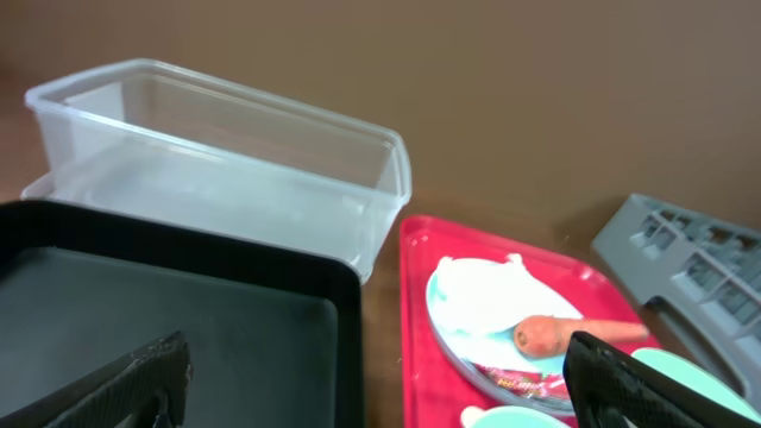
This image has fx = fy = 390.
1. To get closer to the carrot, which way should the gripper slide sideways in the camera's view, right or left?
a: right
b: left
a
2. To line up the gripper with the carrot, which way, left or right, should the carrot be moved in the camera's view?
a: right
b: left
b
